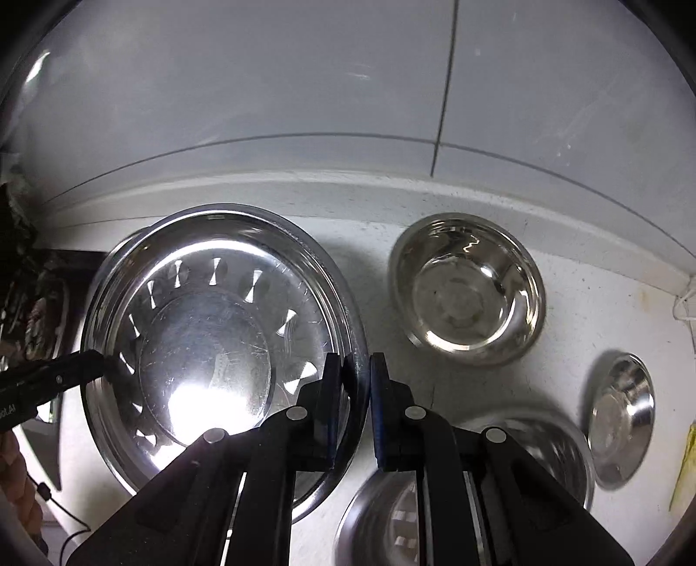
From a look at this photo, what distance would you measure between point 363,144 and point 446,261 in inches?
4.36

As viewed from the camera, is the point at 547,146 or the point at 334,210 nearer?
the point at 547,146

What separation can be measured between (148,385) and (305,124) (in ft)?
0.697

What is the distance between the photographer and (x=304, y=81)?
0.140 meters

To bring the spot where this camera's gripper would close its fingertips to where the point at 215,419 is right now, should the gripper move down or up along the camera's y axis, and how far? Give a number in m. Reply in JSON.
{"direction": "down", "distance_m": 0.031}

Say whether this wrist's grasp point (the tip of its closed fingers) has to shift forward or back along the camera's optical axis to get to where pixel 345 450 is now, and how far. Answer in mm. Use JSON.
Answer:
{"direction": "back", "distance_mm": 37}

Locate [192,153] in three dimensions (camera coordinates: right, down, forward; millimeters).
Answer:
(-158, -138, 204)

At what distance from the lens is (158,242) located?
12.8 cm

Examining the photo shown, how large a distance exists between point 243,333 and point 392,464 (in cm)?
9.8

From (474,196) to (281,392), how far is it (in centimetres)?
20.0

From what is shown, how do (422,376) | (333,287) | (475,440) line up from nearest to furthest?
1. (475,440)
2. (333,287)
3. (422,376)

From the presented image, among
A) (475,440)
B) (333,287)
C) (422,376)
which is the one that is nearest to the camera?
(475,440)

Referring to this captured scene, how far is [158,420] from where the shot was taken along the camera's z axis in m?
0.110

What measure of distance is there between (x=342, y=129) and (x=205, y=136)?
130 millimetres

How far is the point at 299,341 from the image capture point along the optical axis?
12.2cm

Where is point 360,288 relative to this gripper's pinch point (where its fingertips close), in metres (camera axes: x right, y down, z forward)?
(0.007, -0.039, 0.073)

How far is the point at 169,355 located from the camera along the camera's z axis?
0.123 meters

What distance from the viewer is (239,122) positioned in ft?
0.572

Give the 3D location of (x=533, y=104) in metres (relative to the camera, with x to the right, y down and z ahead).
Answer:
(0.125, -0.127, 0.111)

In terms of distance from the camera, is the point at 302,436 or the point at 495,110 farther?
the point at 495,110

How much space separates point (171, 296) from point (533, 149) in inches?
10.74

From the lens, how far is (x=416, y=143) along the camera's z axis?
17.1cm

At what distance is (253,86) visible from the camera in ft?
0.473

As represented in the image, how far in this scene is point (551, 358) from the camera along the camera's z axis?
0.518 feet

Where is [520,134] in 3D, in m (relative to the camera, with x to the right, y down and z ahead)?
(0.124, -0.113, 0.136)

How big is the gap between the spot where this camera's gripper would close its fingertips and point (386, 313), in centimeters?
7.1

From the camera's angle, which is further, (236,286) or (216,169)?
(216,169)
